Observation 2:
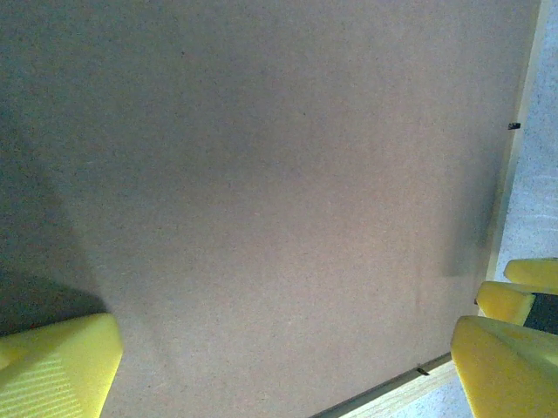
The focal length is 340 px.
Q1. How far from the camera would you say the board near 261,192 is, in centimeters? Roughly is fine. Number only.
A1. 12

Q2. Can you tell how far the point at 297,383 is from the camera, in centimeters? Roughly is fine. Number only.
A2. 17

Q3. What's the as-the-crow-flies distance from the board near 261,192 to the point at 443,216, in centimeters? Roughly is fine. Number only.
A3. 14

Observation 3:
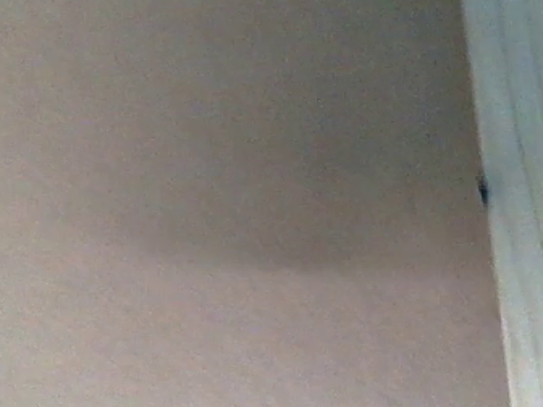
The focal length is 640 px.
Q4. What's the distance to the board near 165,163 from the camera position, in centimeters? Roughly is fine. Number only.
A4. 14

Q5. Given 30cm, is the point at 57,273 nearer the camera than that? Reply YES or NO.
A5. YES

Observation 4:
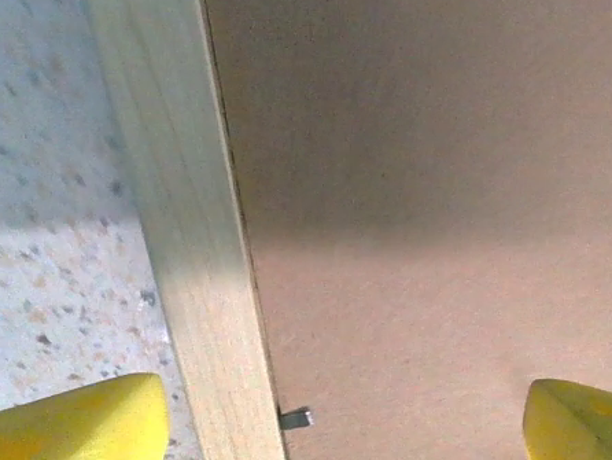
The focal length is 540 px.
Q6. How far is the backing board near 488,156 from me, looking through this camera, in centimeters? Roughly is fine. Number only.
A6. 13

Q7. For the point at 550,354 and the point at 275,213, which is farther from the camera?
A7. point at 550,354

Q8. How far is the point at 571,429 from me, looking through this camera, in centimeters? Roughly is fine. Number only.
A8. 8

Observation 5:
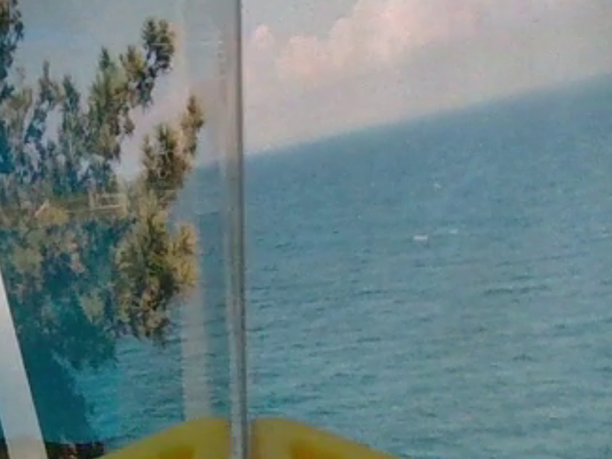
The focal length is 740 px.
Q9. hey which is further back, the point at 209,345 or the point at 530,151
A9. point at 209,345

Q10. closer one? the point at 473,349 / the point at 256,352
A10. point at 473,349

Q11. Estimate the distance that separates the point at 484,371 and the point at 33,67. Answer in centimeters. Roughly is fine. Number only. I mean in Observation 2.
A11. 13

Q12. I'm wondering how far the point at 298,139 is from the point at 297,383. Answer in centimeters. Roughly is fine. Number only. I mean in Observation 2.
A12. 12

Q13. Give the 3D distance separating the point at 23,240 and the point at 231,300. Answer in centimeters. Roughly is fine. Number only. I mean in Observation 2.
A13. 7

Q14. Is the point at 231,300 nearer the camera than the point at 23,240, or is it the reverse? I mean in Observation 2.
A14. point at 23,240

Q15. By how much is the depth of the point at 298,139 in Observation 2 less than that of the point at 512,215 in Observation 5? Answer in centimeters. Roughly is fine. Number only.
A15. 3

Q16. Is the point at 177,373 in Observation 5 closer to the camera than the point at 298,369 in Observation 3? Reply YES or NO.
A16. NO

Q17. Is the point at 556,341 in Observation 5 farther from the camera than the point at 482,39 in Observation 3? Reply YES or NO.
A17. YES

